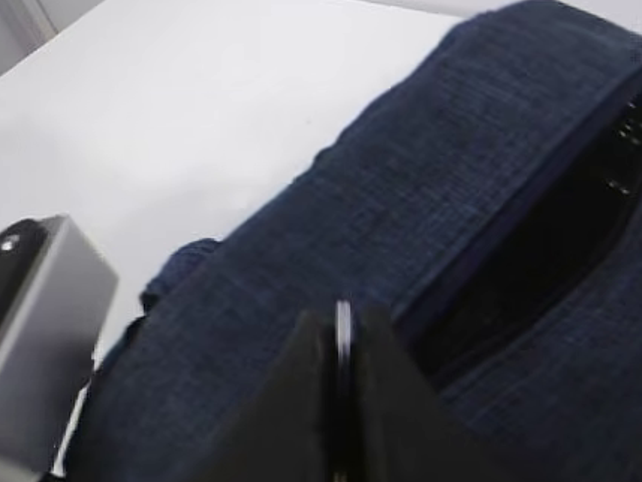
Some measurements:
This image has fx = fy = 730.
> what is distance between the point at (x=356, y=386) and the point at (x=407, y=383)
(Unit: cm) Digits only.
0.8
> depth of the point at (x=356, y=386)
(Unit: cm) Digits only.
9.9
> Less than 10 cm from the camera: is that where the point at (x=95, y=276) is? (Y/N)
N
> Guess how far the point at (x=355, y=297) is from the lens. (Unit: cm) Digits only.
17.4
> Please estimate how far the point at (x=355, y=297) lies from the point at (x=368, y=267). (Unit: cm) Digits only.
0.9
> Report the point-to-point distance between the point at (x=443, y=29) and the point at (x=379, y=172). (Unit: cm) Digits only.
40.0
